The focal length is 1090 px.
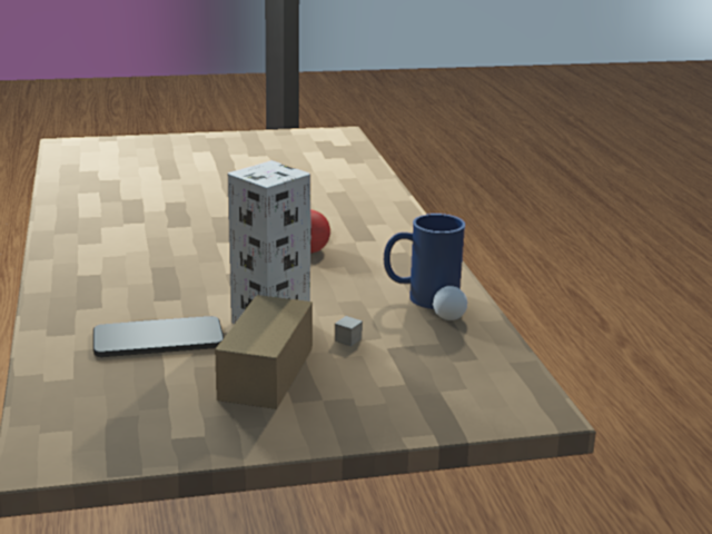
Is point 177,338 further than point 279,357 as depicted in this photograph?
Yes

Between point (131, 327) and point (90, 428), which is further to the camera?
point (131, 327)

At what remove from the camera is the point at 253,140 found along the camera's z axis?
81.11 inches

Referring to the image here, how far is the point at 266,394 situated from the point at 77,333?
0.963 ft

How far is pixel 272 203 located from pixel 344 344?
0.641 feet

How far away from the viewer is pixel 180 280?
4.823 feet

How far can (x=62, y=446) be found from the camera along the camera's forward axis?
1.097 metres

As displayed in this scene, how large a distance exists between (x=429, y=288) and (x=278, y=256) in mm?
221

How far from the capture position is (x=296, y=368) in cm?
123.5

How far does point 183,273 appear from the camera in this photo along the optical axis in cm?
149.4

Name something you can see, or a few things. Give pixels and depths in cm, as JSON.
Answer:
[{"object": "box", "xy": [268, 234], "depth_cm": 126.2}, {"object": "block", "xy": [348, 330], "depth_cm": 130.2}, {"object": "phone", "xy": [157, 336], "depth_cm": 130.3}]

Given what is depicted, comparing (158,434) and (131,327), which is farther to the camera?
(131,327)

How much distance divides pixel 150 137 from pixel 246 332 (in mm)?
960

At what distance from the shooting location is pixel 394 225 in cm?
167.7

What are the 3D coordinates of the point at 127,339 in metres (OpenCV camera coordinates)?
(-0.271, 0.086, 1.293)

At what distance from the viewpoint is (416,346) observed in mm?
1312

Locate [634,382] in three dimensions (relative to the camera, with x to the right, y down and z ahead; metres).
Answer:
(0.734, 0.303, 2.879)

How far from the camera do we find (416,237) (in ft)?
4.546
